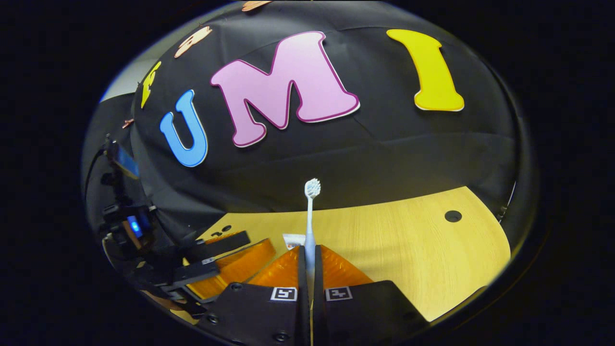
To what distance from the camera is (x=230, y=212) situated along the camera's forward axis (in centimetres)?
72.1

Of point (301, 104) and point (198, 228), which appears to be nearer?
point (301, 104)

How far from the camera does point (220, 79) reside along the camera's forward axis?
30.0 cm

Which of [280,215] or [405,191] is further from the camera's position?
[280,215]

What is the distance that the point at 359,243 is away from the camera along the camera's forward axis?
0.341 meters

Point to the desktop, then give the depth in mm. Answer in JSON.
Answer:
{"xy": [408, 250], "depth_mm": 253}

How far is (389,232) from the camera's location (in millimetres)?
335

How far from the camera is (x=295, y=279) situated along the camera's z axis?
74 mm

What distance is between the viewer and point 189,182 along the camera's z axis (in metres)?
0.589

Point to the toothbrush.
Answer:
(311, 216)

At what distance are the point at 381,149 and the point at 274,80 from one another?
328 millimetres

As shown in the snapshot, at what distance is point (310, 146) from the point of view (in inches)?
15.18

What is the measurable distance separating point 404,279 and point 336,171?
13.78 inches

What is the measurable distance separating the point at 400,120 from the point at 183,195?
1.036 meters

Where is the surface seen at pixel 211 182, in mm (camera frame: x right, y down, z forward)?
(-411, 22, 571)

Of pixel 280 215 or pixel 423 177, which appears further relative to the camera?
pixel 280 215

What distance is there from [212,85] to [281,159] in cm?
34.8

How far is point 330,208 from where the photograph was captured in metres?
0.530

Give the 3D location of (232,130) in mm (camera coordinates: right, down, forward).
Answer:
(-216, -154, 387)
